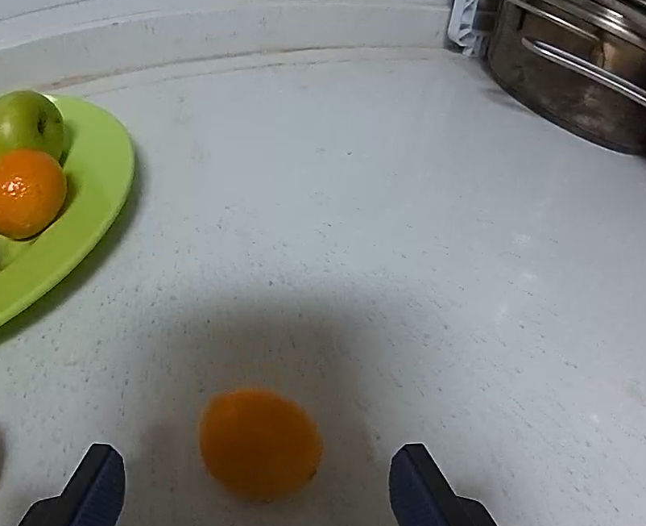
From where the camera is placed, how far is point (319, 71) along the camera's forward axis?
0.381 metres

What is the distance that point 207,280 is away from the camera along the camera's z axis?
20.2 centimetres

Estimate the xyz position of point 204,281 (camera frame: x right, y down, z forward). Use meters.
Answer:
(-0.049, 0.008, 0.201)

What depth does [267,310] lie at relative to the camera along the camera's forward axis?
19.5 centimetres

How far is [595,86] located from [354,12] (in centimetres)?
21.7

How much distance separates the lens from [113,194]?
203 mm

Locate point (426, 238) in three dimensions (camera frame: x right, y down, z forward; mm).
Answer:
(51, -13, 242)

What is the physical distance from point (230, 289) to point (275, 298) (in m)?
0.019

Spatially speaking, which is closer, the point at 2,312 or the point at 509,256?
the point at 2,312

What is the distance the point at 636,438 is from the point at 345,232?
0.541 feet

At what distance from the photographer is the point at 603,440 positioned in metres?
0.172

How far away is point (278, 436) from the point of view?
0.128 m

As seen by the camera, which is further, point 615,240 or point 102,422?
point 615,240

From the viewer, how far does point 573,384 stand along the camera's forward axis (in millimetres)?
190

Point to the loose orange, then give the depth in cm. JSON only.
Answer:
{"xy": [259, 444], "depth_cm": 12.7}

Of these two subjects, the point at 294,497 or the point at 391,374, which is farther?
the point at 391,374

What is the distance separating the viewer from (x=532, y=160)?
12.87 inches
